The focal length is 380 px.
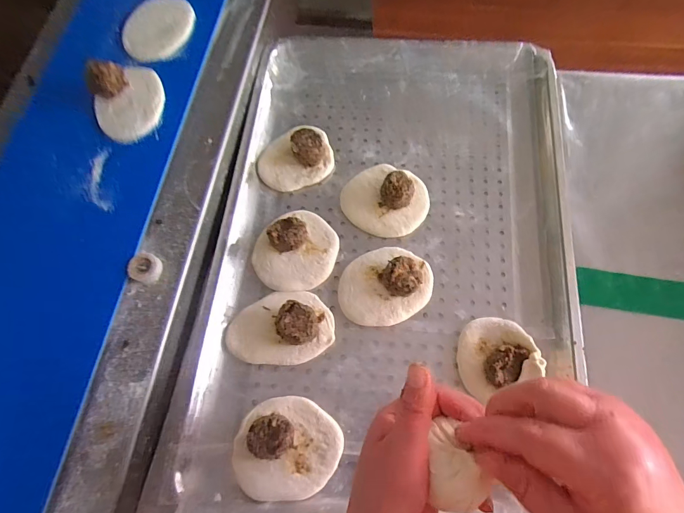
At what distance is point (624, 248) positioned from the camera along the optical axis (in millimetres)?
415

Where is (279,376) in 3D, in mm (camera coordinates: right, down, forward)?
(-64, 125, 395)

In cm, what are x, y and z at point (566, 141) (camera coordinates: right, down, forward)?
(28.3, -14.4, 47.1)

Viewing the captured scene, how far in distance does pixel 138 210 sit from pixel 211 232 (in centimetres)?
8.1

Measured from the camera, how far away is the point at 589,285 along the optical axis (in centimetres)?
39.9

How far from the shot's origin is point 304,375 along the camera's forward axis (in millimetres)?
395

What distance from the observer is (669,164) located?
44.9 cm

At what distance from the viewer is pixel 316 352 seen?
402mm

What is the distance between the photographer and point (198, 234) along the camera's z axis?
0.445m

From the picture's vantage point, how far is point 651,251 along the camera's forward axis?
0.413m

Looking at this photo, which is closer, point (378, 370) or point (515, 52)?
point (378, 370)

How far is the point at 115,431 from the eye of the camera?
0.364 m

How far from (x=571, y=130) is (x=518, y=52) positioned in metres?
0.136

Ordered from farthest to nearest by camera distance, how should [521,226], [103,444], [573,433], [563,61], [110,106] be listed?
[563,61] > [110,106] > [521,226] > [103,444] > [573,433]

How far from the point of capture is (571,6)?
3.021 ft

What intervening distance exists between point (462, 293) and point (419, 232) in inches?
3.47

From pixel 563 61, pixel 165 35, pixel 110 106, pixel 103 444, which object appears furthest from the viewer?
pixel 563 61

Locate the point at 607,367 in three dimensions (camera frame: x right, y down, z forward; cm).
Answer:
(26.8, 11.2, 36.3)

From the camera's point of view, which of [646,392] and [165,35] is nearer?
[646,392]

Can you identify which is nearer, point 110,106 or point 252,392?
point 252,392

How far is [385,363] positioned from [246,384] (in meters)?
0.144

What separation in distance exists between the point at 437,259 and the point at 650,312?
0.773 ft

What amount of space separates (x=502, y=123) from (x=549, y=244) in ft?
0.585
